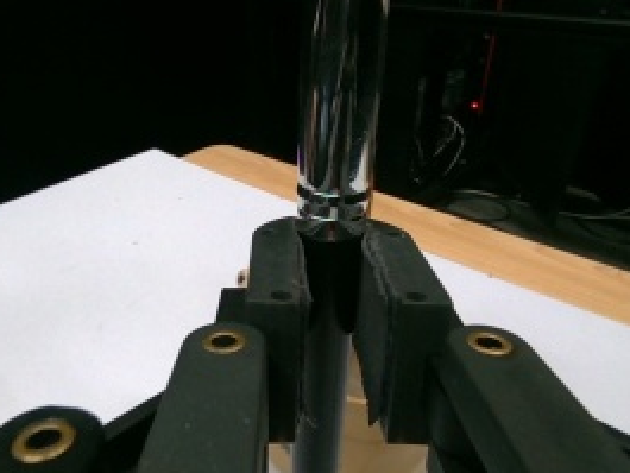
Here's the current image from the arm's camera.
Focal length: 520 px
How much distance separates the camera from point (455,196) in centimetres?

195.7 cm.

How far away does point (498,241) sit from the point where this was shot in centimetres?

44.4 cm.

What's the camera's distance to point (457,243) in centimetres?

44.2 cm.

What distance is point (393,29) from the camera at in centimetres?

140.9 cm.

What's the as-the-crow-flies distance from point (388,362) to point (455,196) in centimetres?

195.4 cm.

